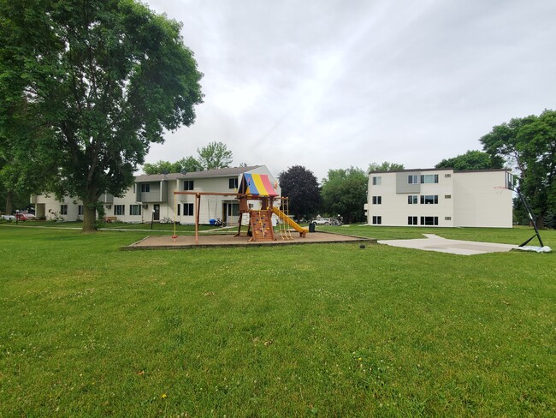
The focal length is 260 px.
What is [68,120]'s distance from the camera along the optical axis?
60.4 feet

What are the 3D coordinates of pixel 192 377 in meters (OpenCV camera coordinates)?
(-0.88, 1.73, 2.71)

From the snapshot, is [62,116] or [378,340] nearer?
[378,340]

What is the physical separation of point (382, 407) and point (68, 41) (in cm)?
2365

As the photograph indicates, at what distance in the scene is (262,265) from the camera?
8.11 m

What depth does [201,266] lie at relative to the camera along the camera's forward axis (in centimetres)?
794

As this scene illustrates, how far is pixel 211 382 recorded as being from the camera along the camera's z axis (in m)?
2.63

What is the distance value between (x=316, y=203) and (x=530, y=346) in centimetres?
4473

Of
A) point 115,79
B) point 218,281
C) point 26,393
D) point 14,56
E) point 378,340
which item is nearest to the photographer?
point 26,393

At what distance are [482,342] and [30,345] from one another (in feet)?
19.1

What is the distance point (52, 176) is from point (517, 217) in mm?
86564

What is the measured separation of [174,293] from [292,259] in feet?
15.7

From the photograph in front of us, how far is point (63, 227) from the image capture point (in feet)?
94.0

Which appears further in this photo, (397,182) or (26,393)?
(397,182)

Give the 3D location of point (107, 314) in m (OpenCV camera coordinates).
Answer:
(-2.78, 1.72, 4.29)

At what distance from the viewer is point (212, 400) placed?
239 cm

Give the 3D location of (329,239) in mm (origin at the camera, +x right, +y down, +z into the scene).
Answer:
(3007, 1765, 15273)

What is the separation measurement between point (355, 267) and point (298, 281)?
2415 millimetres

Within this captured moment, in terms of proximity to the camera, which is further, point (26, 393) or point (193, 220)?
point (193, 220)

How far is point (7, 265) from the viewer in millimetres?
7832

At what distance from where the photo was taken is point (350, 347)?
3.32 m

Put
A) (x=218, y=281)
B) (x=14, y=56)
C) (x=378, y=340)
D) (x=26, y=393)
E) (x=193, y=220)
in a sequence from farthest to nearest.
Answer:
1. (x=193, y=220)
2. (x=14, y=56)
3. (x=218, y=281)
4. (x=378, y=340)
5. (x=26, y=393)

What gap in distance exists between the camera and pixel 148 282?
6.21m
